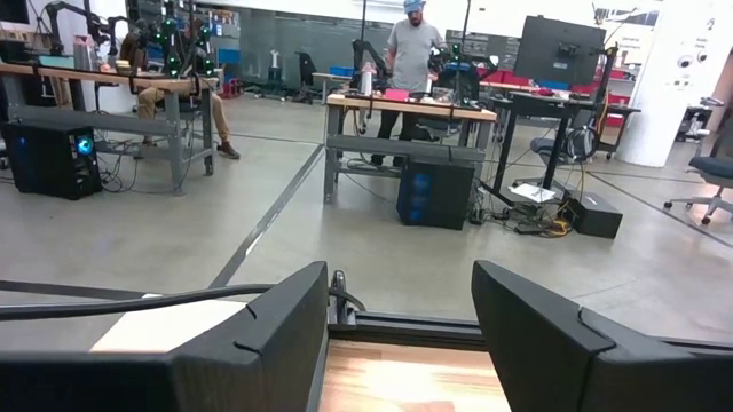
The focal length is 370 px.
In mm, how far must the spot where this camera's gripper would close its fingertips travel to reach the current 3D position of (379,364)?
229

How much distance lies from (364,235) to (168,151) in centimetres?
159.7

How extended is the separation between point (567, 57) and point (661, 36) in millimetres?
2829

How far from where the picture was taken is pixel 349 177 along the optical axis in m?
3.518

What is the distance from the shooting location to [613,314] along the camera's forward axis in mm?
1903

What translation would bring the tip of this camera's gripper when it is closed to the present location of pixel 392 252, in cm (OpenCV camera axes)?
(12.8, 24.6, 217.1)

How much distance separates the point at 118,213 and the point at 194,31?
1.587 metres

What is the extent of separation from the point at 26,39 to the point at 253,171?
6.107 feet

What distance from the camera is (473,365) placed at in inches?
12.56

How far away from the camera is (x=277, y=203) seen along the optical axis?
2809 millimetres

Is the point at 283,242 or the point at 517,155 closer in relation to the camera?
the point at 283,242

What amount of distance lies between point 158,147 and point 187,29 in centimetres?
97.9

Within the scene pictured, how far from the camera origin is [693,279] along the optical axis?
91.52 inches

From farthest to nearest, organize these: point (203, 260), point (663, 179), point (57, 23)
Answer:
1. point (663, 179)
2. point (57, 23)
3. point (203, 260)

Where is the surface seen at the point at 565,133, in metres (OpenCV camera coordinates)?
(1.581, -0.614, 2.981)

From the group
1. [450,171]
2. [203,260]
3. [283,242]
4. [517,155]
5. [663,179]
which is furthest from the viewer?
[663,179]

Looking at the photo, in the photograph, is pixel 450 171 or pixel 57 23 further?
pixel 57 23

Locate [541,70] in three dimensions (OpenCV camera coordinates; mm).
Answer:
(1213, -982, 2605)

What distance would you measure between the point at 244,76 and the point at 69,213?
10.838 ft

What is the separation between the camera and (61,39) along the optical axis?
2.741 metres

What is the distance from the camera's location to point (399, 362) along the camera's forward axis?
12.38 inches

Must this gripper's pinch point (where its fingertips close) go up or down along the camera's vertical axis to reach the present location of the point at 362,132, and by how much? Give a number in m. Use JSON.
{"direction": "up", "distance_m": 0.615}

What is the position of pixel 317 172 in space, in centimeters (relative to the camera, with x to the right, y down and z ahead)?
(-49.9, -35.5, 357.1)

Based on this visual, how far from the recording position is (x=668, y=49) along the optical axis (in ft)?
14.344

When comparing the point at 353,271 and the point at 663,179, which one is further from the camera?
the point at 663,179

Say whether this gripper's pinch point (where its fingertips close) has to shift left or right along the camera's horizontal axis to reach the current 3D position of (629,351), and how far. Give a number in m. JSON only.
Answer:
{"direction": "right", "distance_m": 0.030}

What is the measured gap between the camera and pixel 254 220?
2489 mm
